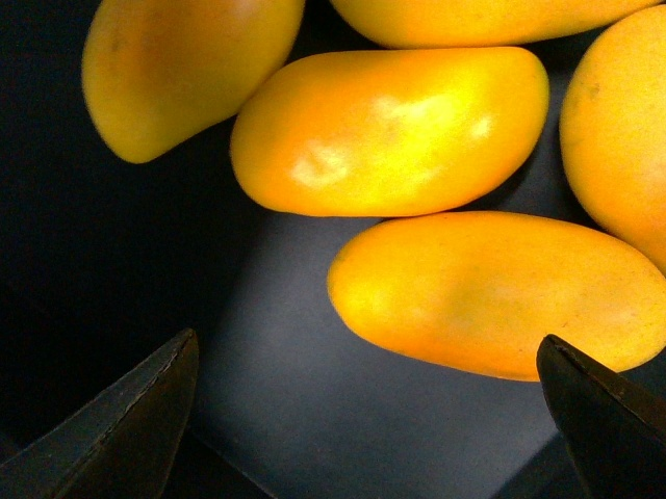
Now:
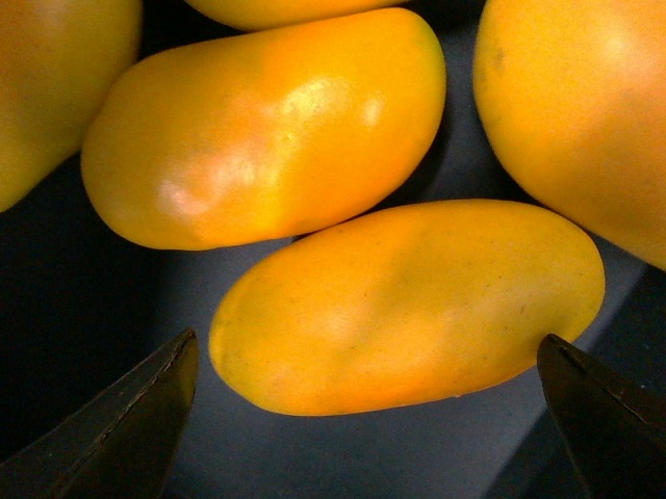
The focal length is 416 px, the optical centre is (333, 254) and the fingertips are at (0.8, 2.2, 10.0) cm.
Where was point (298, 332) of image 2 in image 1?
[391, 284]
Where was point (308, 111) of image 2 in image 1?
[434, 119]
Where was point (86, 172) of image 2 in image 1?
[236, 138]
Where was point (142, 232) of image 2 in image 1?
[269, 193]
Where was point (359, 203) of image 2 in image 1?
[454, 200]
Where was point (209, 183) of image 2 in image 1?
[340, 162]
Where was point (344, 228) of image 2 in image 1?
[447, 217]
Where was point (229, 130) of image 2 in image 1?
[366, 124]
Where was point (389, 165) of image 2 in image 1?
[486, 174]
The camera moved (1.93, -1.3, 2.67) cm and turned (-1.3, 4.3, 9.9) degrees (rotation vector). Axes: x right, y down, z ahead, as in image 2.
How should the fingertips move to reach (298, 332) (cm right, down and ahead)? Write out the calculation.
In image 1: (391, 284)
Lens distortion: small
Without the rotation = (391, 284) rotated by (1.3, -4.3, -9.9) degrees = (363, 267)
Shift in x = 363 - 298 = 65 px
Pixels from centre = 363 - 333 = 30 px
Depth = (focal length * move right - pixels from centre * move ahead) / shift = (416 * 1.93 - 30 * 2.67) / 65 = (802.88 - 80.1) / 65 = 722.78 / 65 = 11.1 cm
Right of the camera = (x - centre x) * depth / focal length = (298 - 333) * 11.1 / 416 = -0.9 cm
Down from the camera = (y - centre y) * depth / focal length = (332 - 254) * 11.1 / 416 = 2.1 cm
From the fingertips = (right, down, depth) - fingertips = (-0.9, 2.1, 11.1) - (0.8, 2.2, 10.0) = (-1.7, -0.1, 1.1) cm
Would closing now pinch that exact spot? maybe
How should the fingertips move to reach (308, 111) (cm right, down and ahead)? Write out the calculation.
In image 1: (434, 119)
Lens distortion: small
Without the rotation = (434, 119) rotated by (1.3, -4.3, -9.9) degrees = (377, 98)
Shift in x = 377 - 308 = 69 px
Pixels from centre = 377 - 333 = 44 px
Depth = (focal length * move right - pixels from centre * move ahead) / shift = (416 * 1.93 - 44 * 2.67) / 69 = (802.88 - 117.48) / 69 = 685.4 / 69 = 9.9 cm
Right of the camera = (x - centre x) * depth / focal length = (308 - 333) * 9.9 / 416 = -0.6 cm
Down from the camera = (y - centre y) * depth / focal length = (111 - 254) * 9.9 / 416 = -3.4 cm
From the fingertips = (right, down, depth) - fingertips = (-0.6, -3.4, 9.9) - (0.8, 2.2, 10.0) = (-1.4, -5.6, -0.1) cm
Would closing now pinch that exact spot? no
